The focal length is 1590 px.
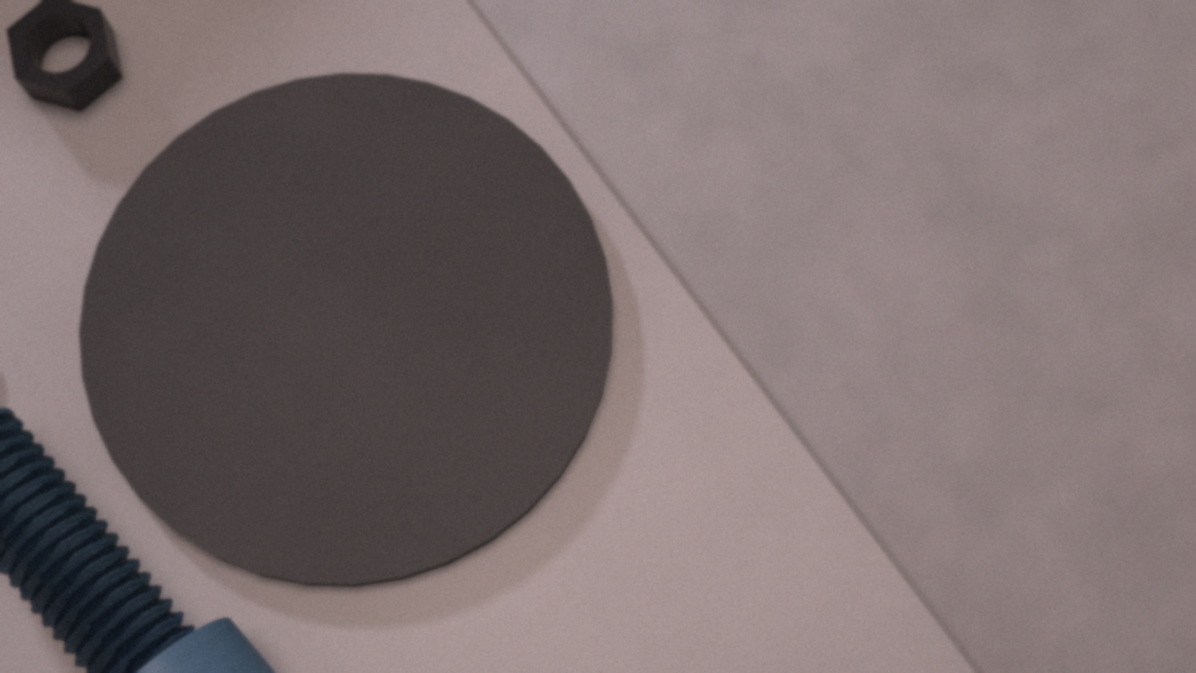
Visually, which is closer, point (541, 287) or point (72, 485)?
point (72, 485)

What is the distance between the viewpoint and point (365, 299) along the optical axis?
313 mm

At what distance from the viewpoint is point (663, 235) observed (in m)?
0.979

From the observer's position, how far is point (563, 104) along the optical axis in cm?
100.1

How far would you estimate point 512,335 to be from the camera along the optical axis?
312 millimetres

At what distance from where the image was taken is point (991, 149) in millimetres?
997

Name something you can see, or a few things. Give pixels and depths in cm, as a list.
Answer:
- nut [52, 30]: 32.7 cm

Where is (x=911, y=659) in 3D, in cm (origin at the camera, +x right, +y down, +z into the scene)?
(5.9, 6.1, 30.0)

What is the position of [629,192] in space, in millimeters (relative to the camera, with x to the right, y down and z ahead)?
(19, -89, 986)

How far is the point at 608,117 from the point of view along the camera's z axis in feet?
3.278

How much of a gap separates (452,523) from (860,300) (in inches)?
27.38

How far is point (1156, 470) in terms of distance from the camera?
37.12 inches

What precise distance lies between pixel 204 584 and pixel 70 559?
0.030 metres

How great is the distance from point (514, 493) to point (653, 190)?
27.38 inches

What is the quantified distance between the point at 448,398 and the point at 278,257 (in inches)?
1.76

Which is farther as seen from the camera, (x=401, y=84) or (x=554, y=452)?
(x=401, y=84)

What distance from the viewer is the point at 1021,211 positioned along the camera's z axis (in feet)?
3.234

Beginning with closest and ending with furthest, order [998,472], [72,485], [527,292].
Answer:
1. [72,485]
2. [527,292]
3. [998,472]
